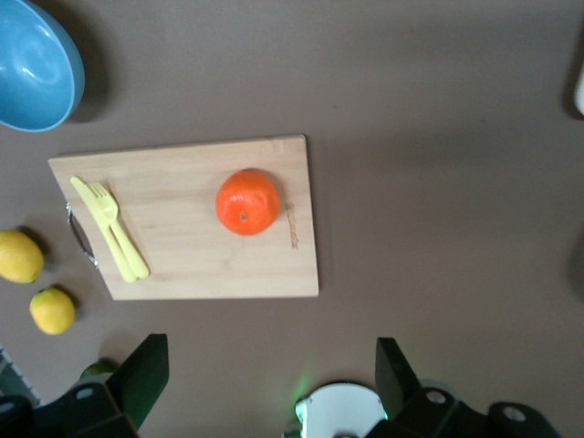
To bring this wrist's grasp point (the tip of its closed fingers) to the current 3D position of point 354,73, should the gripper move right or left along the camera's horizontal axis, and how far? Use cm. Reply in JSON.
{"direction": "right", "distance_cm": 7.5}

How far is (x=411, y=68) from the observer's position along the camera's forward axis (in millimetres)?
375

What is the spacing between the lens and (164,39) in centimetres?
37.9

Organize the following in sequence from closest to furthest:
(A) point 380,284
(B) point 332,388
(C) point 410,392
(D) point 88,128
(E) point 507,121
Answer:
(C) point 410,392, (E) point 507,121, (D) point 88,128, (A) point 380,284, (B) point 332,388

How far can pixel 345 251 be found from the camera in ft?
1.63

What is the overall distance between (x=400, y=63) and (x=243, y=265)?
0.33m

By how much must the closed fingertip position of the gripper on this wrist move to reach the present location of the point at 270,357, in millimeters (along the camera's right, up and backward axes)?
(-32, -174, -455)

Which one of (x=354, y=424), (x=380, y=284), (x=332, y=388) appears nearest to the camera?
(x=380, y=284)

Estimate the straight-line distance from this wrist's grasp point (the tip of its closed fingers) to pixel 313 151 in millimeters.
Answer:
306

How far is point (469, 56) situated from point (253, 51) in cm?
22.7

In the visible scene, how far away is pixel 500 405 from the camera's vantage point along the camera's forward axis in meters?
0.10

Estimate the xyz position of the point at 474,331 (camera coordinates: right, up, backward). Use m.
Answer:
(0.283, -0.172, -0.554)

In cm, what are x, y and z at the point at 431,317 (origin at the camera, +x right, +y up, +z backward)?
(21.1, -14.6, -54.6)

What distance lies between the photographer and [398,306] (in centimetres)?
53.9

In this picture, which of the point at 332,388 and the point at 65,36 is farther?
the point at 332,388

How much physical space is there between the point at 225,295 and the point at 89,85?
33.1 cm

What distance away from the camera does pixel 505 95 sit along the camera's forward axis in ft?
1.25

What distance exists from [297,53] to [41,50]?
0.28 m

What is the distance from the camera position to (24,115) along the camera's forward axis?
397mm

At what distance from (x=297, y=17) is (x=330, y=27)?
36 mm

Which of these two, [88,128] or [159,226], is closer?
[88,128]

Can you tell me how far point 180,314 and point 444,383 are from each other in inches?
18.74

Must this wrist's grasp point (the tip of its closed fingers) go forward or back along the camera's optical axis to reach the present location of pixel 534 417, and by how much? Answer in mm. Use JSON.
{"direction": "back", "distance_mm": 70}

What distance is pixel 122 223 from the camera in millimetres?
489

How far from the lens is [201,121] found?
42.1 cm

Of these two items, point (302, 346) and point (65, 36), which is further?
point (302, 346)

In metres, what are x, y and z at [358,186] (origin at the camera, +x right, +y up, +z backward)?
(0.080, 0.046, -0.447)
